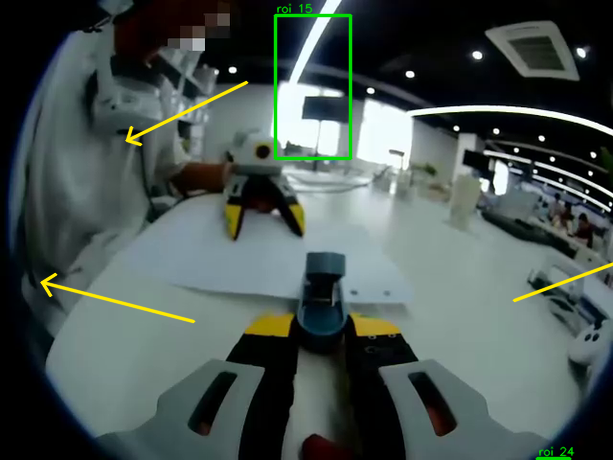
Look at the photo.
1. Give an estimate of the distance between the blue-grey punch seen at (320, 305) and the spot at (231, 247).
My estimate is 136 millimeters.
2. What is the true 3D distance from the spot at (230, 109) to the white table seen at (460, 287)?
Best guess: 5109 millimeters.
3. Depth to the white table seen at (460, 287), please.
It's about 179 millimeters away.
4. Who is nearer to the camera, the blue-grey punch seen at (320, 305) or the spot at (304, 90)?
The blue-grey punch seen at (320, 305), by the look of it.
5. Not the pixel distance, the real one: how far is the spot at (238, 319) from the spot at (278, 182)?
Around 232 millimeters.
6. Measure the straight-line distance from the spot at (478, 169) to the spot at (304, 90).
My estimate is 4247 millimeters.
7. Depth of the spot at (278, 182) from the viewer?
It's roughly 311 millimeters from the lens.
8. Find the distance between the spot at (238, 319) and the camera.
The depth is 119 millimeters.
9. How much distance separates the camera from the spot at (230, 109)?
Roughly 3904 millimeters.
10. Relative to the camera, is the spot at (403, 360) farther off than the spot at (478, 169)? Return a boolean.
false
